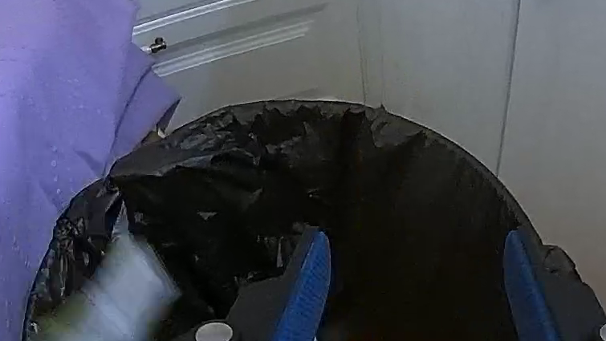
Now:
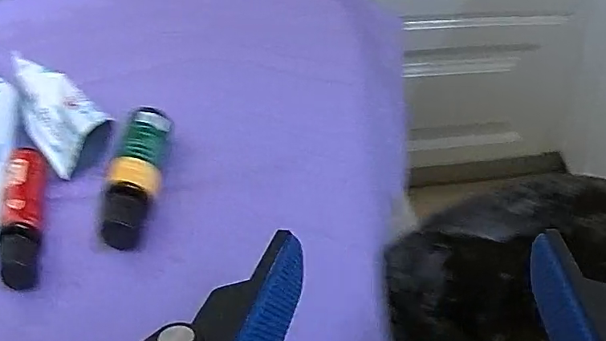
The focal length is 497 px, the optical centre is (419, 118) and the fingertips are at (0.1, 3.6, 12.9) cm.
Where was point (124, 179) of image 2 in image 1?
out of view
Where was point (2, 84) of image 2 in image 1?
out of view
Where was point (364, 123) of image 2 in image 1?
[21, 89]
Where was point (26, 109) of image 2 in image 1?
out of view
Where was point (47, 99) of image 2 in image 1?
out of view
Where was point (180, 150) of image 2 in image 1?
out of view
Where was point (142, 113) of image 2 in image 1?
out of view
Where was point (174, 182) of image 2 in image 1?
out of view
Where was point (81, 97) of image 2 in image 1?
out of view
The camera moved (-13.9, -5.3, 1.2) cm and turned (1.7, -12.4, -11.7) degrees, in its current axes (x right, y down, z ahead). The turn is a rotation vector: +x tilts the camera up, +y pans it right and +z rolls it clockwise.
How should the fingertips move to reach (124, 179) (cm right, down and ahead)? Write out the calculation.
Match in image 1: out of view, so can't triangulate
Depth by eye: about 17.6 cm
Right of the camera: about -12.0 cm
Down from the camera: about 2.5 cm
Offset = (right, down, depth) - fingertips = (-12.0, 2.5, 17.6) - (0.1, 3.6, 12.9) = (-12.1, -1.1, 4.7) cm
Between the fingers? no
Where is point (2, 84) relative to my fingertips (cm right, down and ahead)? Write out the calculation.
Match in image 1: out of view, so can't triangulate
Depth by eye: about 20.6 cm
Right of the camera: about -23.5 cm
Down from the camera: about -1.9 cm
Offset = (right, down, depth) - fingertips = (-23.5, -1.9, 20.6) - (0.1, 3.6, 12.9) = (-23.6, -5.5, 7.7) cm
Between the fingers? no
